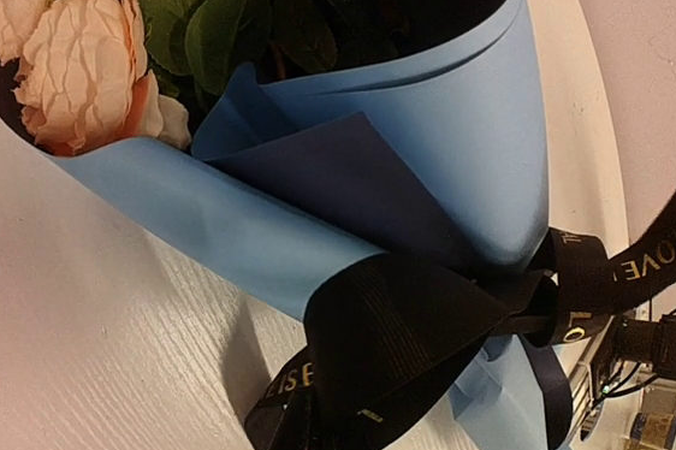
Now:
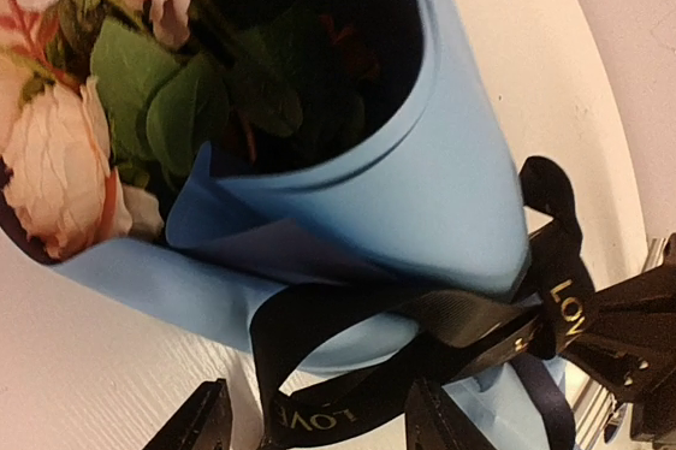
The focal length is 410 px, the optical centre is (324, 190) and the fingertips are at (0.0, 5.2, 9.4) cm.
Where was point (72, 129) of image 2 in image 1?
[109, 22]
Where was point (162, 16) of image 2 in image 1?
out of view
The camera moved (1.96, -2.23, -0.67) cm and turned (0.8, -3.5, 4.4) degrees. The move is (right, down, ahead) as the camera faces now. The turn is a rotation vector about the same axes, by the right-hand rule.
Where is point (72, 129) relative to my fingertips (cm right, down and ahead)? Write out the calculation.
Same point in image 1: (109, 22)
Lens distortion: too large to triangulate
Depth by eye ≈ 10.9 cm
Right of the camera ≈ -7.7 cm
Down from the camera ≈ -1.9 cm
Offset = (right, down, depth) - fingertips = (-7.7, -1.9, 10.9) - (0.0, 5.2, 9.4) = (-7.7, -7.1, 1.5) cm
Between the fingers? no
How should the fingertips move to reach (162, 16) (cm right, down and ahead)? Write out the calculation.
Same point in image 1: out of view, so can't triangulate
Depth by eye ≈ 12.4 cm
Right of the camera ≈ -5.5 cm
Down from the camera ≈ -6.0 cm
Offset = (right, down, depth) - fingertips = (-5.5, -6.0, 12.4) - (0.0, 5.2, 9.4) = (-5.5, -11.2, 3.0) cm
Between the fingers? no
